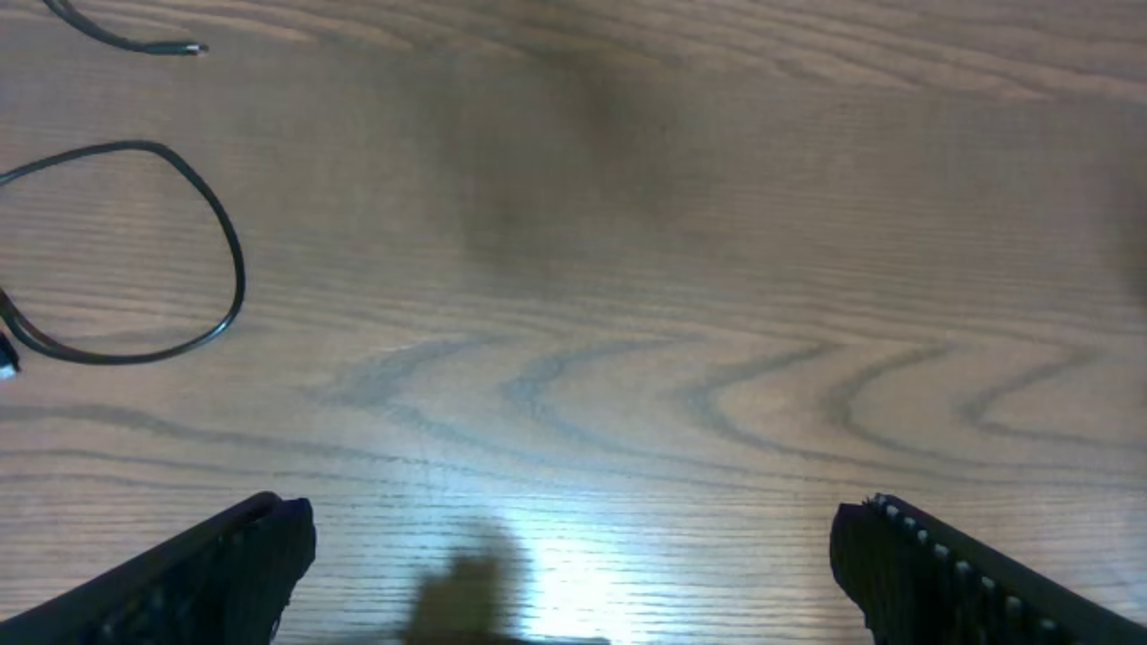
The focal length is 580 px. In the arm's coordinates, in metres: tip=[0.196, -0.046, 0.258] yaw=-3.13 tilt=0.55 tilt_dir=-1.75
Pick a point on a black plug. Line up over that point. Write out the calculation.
Black plug: at (9, 359)
Going straight down, the gripper lands at: (525, 414)
Gap right in the image ≈ -0.294 m
Gap up in the image ≈ 0.031 m
Image right, in the arm's axes = (cos(yaw), sin(yaw)) = (cos(-3.13), sin(-3.13)) = (-1.000, -0.012)
Image up, in the arm's axes = (-sin(yaw), cos(yaw)) = (0.012, -1.000)
Move = gap right × image right + gap up × image up = -0.294 × (-1.000, -0.012) + 0.031 × (0.012, -1.000) = (0.294, -0.027) m
New position = tip + move = (0.196, -0.046) + (0.294, -0.027) = (0.490, -0.073) m
Length of the move = √(0.294² + (-0.027)²) = 0.295 m
Lined up before moving (within 0.02 m)? 0.295 ≥ 0.02, so no
